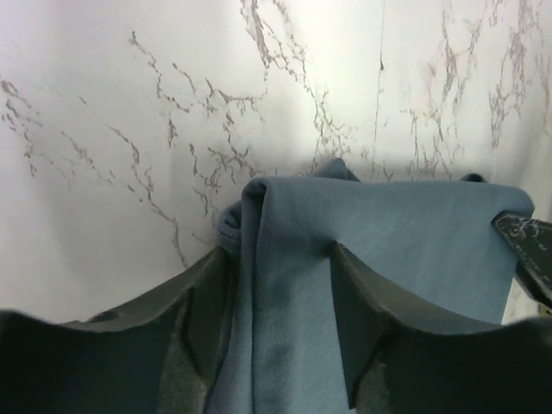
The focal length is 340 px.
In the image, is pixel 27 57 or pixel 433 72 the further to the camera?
pixel 433 72

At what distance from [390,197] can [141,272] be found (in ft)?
0.401

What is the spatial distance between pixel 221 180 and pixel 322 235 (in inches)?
1.94

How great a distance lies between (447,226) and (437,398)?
0.600 feet

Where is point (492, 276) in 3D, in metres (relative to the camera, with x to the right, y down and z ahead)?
(0.163, 0.053, 0.259)

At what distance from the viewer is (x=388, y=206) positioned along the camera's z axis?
172mm

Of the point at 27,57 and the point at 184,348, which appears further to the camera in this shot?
the point at 27,57

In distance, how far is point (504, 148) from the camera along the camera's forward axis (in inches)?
11.50

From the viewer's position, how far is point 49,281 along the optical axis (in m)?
0.115

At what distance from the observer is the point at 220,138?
141 millimetres

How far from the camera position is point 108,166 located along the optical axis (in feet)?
0.389

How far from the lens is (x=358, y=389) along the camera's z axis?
3.46 inches

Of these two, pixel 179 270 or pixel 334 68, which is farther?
pixel 334 68

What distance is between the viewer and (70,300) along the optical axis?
12.0 centimetres

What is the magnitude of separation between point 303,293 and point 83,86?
11.4 centimetres

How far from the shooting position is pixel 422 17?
0.198m

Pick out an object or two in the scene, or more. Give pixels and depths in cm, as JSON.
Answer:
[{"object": "shirt", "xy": [414, 234], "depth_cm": 19.3}]

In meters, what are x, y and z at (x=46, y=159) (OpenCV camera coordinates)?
(-0.076, -0.016, 0.108)
